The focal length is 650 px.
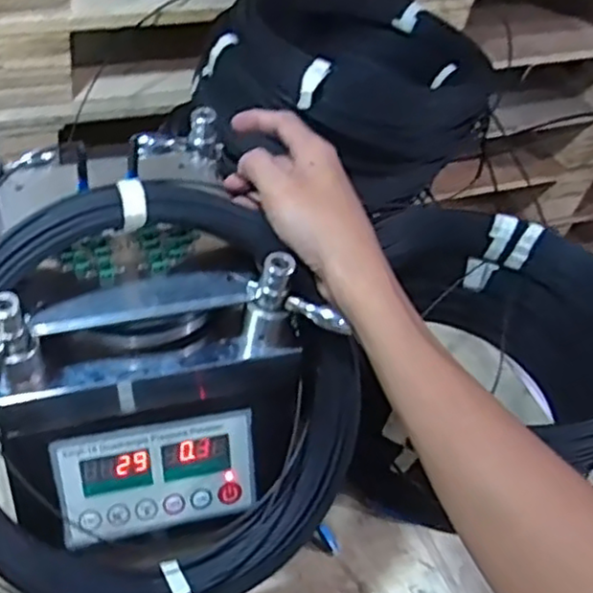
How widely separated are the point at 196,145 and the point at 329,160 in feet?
0.459

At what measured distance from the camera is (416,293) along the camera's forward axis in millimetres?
792

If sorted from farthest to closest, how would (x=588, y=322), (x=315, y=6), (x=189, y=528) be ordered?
1. (x=315, y=6)
2. (x=588, y=322)
3. (x=189, y=528)

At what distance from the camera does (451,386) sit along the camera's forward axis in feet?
1.313

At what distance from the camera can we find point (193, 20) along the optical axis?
2.988ft

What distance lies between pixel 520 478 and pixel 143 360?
235mm

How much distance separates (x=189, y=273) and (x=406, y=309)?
5.71 inches

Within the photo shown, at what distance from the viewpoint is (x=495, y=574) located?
37.8 centimetres

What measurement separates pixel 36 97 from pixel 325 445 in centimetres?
69.1

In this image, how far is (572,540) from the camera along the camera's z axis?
360 mm

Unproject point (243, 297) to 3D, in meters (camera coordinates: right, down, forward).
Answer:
(-0.038, 0.003, 0.443)

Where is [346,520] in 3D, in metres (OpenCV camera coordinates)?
(0.047, 0.224, 0.641)

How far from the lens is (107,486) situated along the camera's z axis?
455 millimetres

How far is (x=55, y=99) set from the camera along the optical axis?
3.010ft

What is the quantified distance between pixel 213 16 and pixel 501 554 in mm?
764

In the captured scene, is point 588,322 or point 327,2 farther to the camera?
point 327,2

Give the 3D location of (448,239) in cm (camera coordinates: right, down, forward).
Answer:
(15.3, -5.2, 78.1)

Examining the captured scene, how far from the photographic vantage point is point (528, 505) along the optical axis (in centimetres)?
37.0

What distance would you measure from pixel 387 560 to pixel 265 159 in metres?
0.398

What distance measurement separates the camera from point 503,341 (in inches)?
32.74

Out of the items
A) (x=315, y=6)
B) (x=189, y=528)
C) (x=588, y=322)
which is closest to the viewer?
(x=189, y=528)
